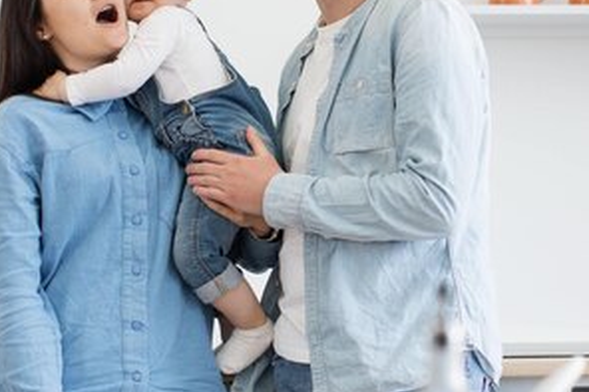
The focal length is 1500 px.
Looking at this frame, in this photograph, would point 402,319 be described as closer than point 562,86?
Yes

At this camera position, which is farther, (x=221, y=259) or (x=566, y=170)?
(x=566, y=170)

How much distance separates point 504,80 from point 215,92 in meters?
1.19

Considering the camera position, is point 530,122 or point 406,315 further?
point 530,122

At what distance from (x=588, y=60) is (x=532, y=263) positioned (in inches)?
20.2

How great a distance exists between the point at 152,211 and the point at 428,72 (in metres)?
0.56

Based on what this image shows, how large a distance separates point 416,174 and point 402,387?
346mm

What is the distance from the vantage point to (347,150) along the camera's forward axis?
2.44 meters

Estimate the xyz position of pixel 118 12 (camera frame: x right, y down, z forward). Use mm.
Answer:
(-313, -326, 2677)

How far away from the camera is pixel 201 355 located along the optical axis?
8.55 feet

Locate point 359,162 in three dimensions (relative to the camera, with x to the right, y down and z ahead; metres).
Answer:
(0.10, -0.05, 2.43)

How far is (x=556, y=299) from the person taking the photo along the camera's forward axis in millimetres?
3645

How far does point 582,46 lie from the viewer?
3663mm

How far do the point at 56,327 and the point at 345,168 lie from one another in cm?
55

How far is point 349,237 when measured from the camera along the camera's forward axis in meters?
2.35

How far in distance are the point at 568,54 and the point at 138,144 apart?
4.66ft

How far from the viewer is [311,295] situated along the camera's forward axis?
2.45m

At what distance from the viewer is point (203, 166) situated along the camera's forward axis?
8.24 feet

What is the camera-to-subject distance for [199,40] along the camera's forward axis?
2.70 metres

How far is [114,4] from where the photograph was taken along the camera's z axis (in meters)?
2.66

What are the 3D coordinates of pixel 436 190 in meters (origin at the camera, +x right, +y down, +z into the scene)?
(0.22, -0.01, 2.29)
